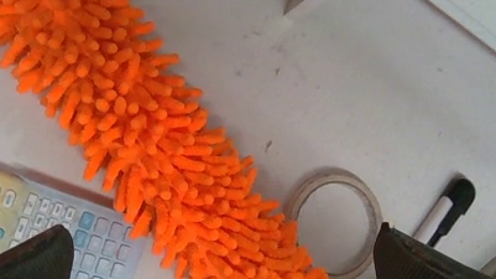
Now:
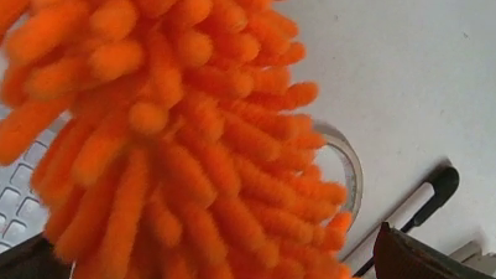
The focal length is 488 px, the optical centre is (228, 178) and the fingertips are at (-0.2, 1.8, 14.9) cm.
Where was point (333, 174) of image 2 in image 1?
[351, 205]
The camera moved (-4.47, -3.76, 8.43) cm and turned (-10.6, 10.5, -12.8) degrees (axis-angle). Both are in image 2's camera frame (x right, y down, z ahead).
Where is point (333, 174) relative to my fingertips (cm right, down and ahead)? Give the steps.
Match in image 1: (351, 205)
Lens distortion: small
Without the rotation = (351, 205) rotated by (10.6, -10.5, 12.8) degrees = (261, 132)
Shift in x = 261 - 333 = -72 px
Pixels from centre = 261 - 228 = 33 px
Depth = (focal length · move right - pixels from centre · move ahead) / shift = (488 · (-4.47) - 33 · 8.43) / (-72) = (-2181.36 - 278.19) / (-72) = -2459.55 / (-72) = 34.2 cm
Right of the camera = (x - centre x) · depth / focal length = (333 - 228) · 34.2 / 488 = 7.4 cm
Down from the camera = (y - centre y) · depth / focal length = (174 - 178) · 34.2 / 488 = -0.3 cm
From the fingertips = (right, down, depth) - fingertips = (7.4, -0.3, 34.2) - (-0.2, 1.8, 14.9) = (7.6, -2.1, 19.3) cm
Between the fingers? no
